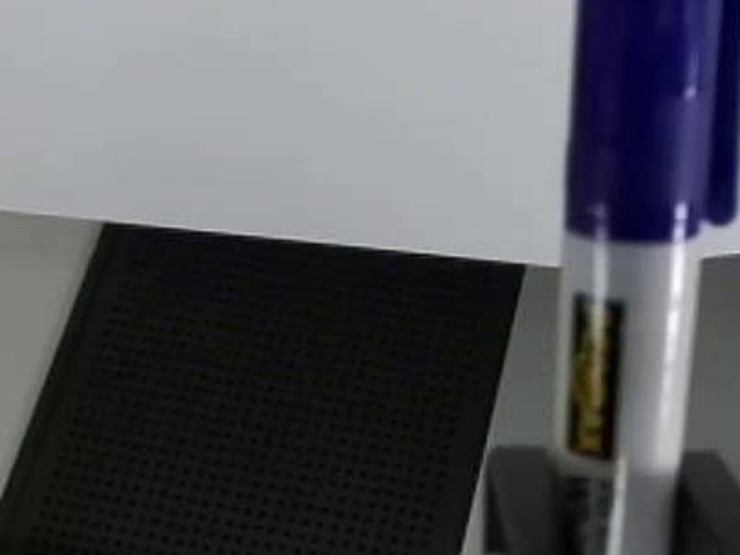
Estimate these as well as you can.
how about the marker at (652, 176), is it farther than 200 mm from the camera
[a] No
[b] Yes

[a] No

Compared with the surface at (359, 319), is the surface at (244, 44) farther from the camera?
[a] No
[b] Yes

[a] No

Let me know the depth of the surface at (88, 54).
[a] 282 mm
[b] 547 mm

[b] 547 mm

